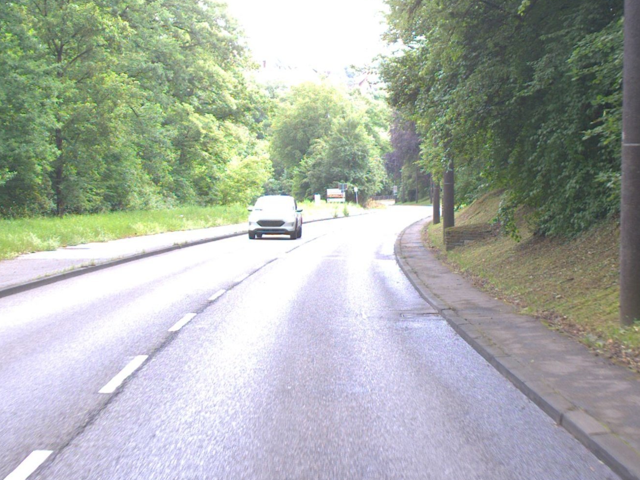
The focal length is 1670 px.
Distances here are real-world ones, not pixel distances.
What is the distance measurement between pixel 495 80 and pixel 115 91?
4532 cm

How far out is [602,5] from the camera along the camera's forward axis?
1020 inches

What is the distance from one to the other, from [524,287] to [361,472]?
16.3 m

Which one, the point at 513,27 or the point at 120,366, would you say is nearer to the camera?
the point at 120,366

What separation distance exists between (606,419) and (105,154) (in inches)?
2545

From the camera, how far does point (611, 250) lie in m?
25.8

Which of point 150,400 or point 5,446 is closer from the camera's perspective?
point 5,446

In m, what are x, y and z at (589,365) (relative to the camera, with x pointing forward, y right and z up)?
(14.44, 2.33, -1.08)

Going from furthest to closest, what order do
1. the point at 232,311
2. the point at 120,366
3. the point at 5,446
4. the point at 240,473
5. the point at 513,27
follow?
the point at 513,27 > the point at 232,311 > the point at 120,366 > the point at 5,446 > the point at 240,473

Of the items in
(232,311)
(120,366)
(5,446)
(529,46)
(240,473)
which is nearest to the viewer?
(240,473)

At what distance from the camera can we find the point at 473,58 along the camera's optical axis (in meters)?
31.1

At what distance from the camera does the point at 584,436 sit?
10746 millimetres

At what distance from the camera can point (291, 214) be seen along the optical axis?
6436 cm

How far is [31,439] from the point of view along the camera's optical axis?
10.6 meters

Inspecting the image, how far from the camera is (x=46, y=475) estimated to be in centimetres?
928

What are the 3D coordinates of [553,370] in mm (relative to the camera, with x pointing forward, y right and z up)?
(14211, 1986, -1101)

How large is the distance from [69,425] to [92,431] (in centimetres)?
37

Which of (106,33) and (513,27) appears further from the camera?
(106,33)

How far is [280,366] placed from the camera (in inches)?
600

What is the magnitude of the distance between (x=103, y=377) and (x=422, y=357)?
3471 mm

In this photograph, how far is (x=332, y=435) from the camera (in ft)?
35.8

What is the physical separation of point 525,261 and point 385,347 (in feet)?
46.5

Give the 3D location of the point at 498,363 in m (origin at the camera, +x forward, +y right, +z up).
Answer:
(15.73, 1.68, -1.16)
